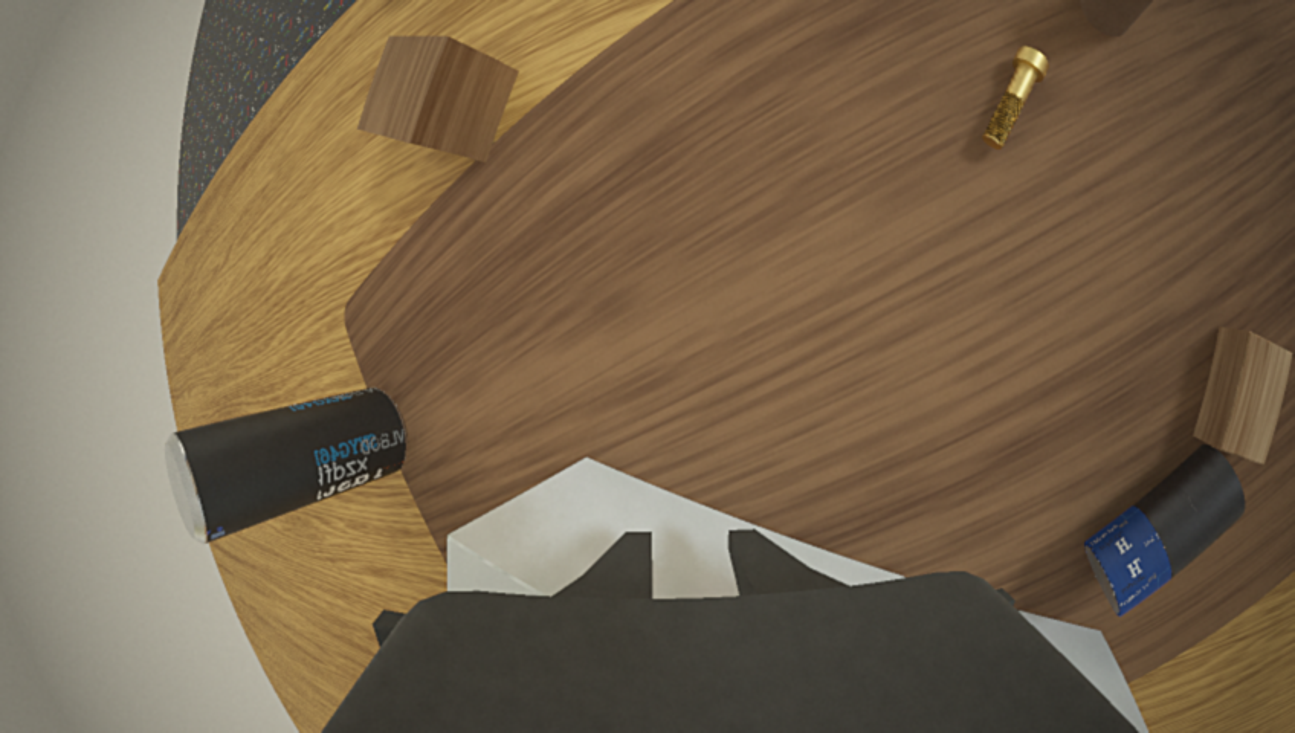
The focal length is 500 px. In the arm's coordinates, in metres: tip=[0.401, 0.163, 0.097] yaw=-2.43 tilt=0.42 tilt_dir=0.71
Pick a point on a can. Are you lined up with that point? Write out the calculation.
Can: at (281, 460)
Where the gripper would land: (743, 467)
Offset right in the image ~ -0.187 m
Offset up in the image ~ -0.004 m
Image right, in the arm's axes = (cos(yaw), sin(yaw)) = (cos(-2.43), sin(-2.43)) = (-0.757, -0.653)
Image up, in the arm's axes = (-sin(yaw), cos(yaw)) = (0.653, -0.757)
Move = offset right * image right + offset up * image up = -0.187 * (-0.757, -0.653) + (-0.004) * (0.653, -0.757) = (0.139, 0.125) m
New position = tip + move = (0.401, 0.163) + (0.139, 0.125) = (0.540, 0.288) m
Length of the move = sqrt(0.139**2 + 0.125**2) = 0.187 m
Lined up (within 0.02 m)? 0.187 >= 0.02, so no
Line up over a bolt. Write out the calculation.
Bolt: at (1016, 95)
Where the gripper would land: (743, 467)
Offset right in the image ~ 0.097 m
Offset up in the image ~ 0.133 m
Image right, in the arm's axes = (cos(yaw), sin(yaw)) = (cos(-2.43), sin(-2.43)) = (-0.757, -0.653)
Image up, in the arm's axes = (-sin(yaw), cos(yaw)) = (0.653, -0.757)
Move = offset right * image right + offset up * image up = 0.097 * (-0.757, -0.653) + 0.133 * (0.653, -0.757) = (0.013, -0.164) m
New position = tip + move = (0.401, 0.163) + (0.013, -0.164) = (0.414, -0.001) m
Length of the move = sqrt(0.013**2 + (-0.164)**2) = 0.165 m
Lined up already (within 0.02 m)? 0.165 >= 0.02, so no
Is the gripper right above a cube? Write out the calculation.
Cube: at (437, 95)
Where the gripper would land: (743, 467)
Offset right in the image ~ -0.112 m
Offset up in the image ~ 0.148 m
Image right, in the arm's axes = (cos(yaw), sin(yaw)) = (cos(-2.43), sin(-2.43)) = (-0.757, -0.653)
Image up, in the arm's axes = (-sin(yaw), cos(yaw)) = (0.653, -0.757)
Move = offset right * image right + offset up * image up = -0.112 * (-0.757, -0.653) + 0.148 * (0.653, -0.757) = (0.181, -0.039) m
New position = tip + move = (0.401, 0.163) + (0.181, -0.039) = (0.582, 0.124) m
Length of the move = sqrt(0.181**2 + (-0.039)**2) = 0.185 m
Lined up (within 0.02 m)? 0.185 >= 0.02, so no
